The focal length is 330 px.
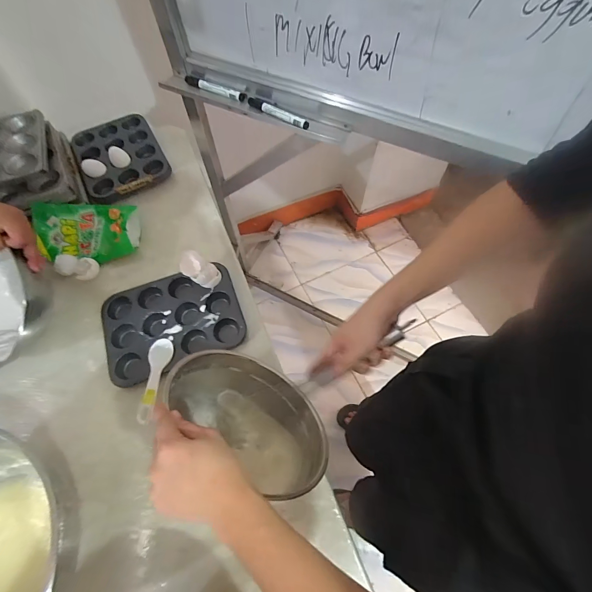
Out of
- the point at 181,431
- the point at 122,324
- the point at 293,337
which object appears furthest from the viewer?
the point at 293,337

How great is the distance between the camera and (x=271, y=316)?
4.842ft

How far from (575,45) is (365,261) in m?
1.142

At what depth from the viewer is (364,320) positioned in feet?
1.374

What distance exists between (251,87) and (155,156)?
310 millimetres

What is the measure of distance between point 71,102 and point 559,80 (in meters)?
1.031

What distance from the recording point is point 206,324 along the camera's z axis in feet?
2.012

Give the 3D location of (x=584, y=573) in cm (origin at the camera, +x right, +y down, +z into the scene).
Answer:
(19.8, 19.1, 22.5)

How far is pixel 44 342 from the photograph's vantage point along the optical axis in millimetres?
629

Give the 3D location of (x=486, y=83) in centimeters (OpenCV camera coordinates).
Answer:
(26.9, -30.0, 46.3)

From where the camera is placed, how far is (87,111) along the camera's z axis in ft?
2.847

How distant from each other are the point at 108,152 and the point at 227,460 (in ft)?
2.590

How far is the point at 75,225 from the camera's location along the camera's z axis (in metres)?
0.702

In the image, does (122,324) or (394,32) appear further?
(122,324)

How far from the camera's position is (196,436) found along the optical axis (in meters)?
0.327

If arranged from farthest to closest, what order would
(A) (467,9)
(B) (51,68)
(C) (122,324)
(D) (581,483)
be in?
(B) (51,68) > (C) (122,324) > (A) (467,9) > (D) (581,483)

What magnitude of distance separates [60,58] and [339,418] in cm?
129.1

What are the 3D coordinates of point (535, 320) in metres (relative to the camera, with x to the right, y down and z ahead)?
(0.225, 0.023, 0.307)

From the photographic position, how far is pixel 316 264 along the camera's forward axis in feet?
4.994

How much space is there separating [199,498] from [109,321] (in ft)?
1.455

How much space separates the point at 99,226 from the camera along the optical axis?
2.306 ft

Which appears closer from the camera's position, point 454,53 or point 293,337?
point 454,53

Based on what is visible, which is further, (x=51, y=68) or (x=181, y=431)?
(x=51, y=68)
